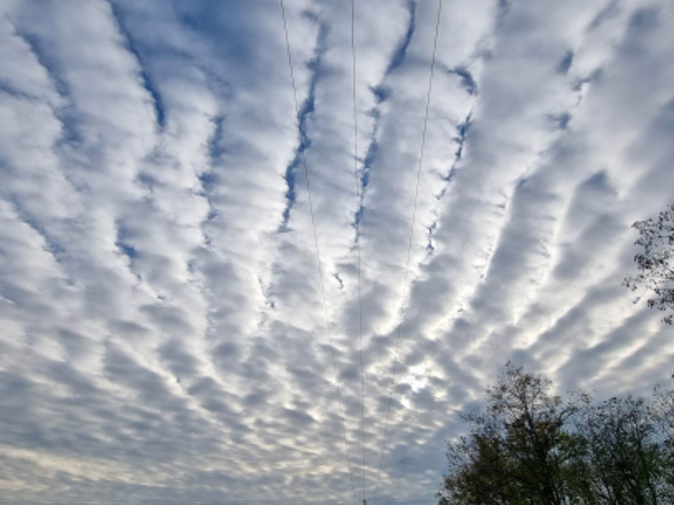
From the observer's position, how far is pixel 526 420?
88.7ft

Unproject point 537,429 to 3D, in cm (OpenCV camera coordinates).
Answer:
(1125, 1001, 2648)

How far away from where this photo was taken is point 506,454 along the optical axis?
2644 cm

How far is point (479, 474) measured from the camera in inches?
1078

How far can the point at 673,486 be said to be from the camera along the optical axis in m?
25.0

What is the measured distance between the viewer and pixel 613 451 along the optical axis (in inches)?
1015

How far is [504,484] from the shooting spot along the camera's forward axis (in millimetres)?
25974

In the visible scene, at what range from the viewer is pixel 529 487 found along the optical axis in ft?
82.2

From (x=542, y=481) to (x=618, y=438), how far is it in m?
4.98

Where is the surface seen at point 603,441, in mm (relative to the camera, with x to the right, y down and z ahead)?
(14623, 10405, 26023)

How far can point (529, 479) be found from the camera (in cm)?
2528

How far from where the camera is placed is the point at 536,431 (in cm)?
2644

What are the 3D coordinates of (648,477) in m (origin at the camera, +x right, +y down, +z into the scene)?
(16.18, 11.76, 24.83)
